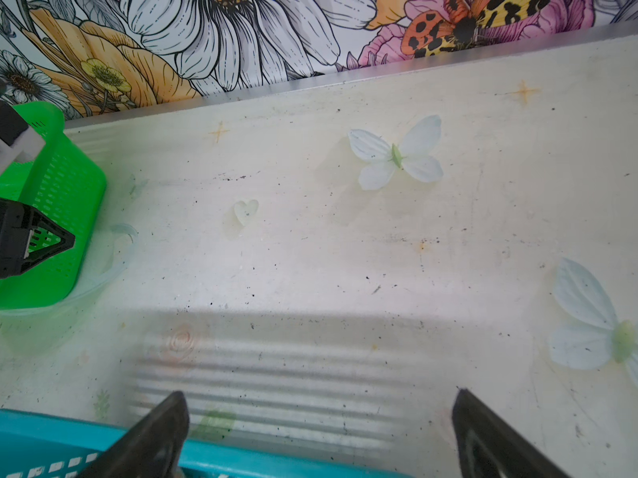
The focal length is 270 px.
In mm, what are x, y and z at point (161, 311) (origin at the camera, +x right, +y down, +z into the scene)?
(-185, 80, 313)

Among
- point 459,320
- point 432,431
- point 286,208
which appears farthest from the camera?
point 286,208

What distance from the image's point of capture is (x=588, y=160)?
0.826 ft

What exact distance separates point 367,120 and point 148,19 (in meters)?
0.308

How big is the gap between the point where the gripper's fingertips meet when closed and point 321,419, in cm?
17.1

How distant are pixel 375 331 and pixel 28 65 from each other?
64.4 centimetres

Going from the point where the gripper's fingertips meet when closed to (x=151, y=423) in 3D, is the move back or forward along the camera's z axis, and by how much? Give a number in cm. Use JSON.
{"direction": "back", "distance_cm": 1.8}

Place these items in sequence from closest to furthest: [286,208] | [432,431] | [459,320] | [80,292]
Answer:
[432,431], [459,320], [286,208], [80,292]

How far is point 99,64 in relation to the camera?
428mm

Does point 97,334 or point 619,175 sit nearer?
point 619,175

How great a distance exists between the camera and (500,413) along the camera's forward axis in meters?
0.202

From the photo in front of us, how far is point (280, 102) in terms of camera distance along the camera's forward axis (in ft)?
1.254

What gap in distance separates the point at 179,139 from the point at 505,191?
428 mm

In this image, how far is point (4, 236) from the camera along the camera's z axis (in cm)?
24.2

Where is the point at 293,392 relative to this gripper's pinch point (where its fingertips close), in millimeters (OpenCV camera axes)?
(-23, 81, 154)

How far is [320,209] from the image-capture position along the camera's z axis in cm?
30.7

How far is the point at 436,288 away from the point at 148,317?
0.321 metres

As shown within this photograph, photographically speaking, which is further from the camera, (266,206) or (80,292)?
(80,292)

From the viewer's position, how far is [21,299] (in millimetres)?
319

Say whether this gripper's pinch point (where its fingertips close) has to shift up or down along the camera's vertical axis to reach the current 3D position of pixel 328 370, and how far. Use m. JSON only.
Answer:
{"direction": "down", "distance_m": 0.060}

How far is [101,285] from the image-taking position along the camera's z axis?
0.350 metres

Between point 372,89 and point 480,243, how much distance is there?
0.731ft

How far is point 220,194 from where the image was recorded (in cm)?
35.2

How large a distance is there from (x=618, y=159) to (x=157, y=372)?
0.494 m

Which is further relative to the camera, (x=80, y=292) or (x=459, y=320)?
(x=80, y=292)

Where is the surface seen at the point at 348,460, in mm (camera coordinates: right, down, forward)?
(25, 174, 216)

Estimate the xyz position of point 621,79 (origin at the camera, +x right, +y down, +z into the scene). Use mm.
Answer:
(298, -147, 272)
